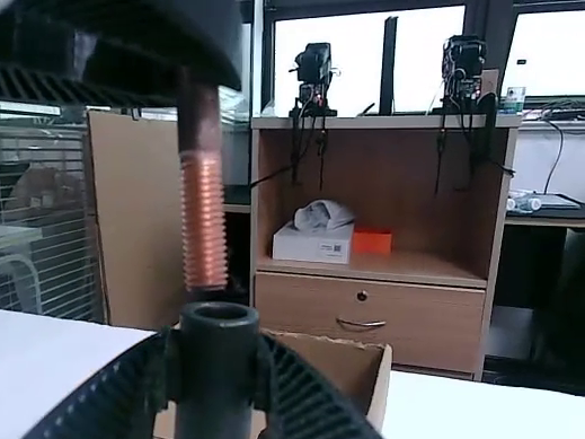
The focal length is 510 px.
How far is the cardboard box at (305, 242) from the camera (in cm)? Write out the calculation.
Physical size ≈ 18.7 cm
Opposite edges: (273, 242), (349, 243)
Apparent size = √((349 − 273)² + (243 − 242)²) = 76 px
Distance from the camera = focal length × physical size ÷ apparent size = 510 × 18.7 ÷ 76 = 125.5 cm
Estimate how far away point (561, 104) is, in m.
1.908
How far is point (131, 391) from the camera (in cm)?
10.7
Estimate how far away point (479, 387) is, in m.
0.396
